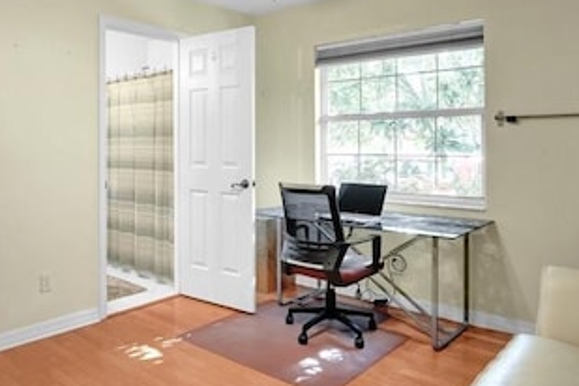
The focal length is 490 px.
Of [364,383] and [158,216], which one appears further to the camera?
[158,216]

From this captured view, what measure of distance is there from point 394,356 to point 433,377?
0.89ft

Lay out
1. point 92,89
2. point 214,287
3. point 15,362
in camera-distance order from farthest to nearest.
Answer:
1. point 214,287
2. point 92,89
3. point 15,362

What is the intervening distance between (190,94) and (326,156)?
130cm

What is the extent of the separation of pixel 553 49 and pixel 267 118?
2.28m

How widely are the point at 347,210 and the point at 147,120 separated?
1921 mm

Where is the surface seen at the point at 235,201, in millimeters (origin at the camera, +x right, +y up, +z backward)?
(-429, -46, -3673)

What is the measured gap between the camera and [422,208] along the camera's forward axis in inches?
150

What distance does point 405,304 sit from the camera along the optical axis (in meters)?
3.88

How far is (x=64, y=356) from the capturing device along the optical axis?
284 cm

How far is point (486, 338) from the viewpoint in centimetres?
343

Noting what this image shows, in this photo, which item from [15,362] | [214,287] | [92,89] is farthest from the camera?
[214,287]

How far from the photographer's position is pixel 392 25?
374 centimetres

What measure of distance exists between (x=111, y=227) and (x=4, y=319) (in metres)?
1.89

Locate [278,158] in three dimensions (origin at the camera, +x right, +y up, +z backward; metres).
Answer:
(-0.13, 0.34, -4.49)

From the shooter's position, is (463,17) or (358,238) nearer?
(463,17)

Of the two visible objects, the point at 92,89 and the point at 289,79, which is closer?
the point at 92,89

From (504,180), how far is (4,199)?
322 cm

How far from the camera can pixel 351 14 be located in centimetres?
393

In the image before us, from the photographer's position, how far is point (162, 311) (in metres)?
3.68

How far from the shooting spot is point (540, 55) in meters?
3.26

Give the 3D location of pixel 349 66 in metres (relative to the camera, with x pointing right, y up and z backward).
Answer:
(0.48, 1.08, -4.11)

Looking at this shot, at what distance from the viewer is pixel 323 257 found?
306 centimetres
